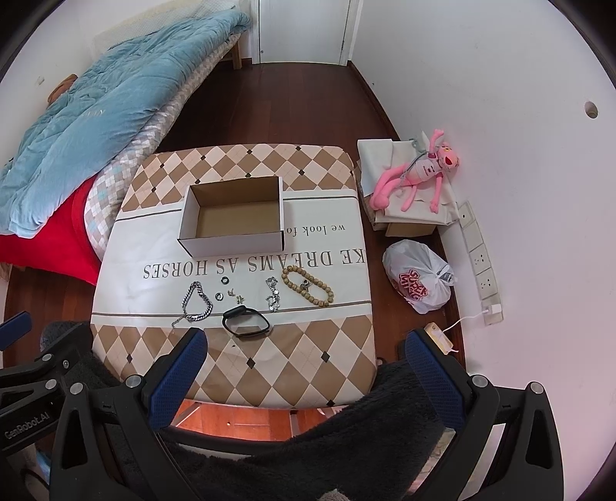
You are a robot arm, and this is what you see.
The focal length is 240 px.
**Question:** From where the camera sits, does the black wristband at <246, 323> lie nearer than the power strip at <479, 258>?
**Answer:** Yes.

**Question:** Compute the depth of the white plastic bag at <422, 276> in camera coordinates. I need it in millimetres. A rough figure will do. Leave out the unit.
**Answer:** 727

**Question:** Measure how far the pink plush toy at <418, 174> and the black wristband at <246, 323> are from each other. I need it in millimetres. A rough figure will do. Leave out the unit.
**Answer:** 818

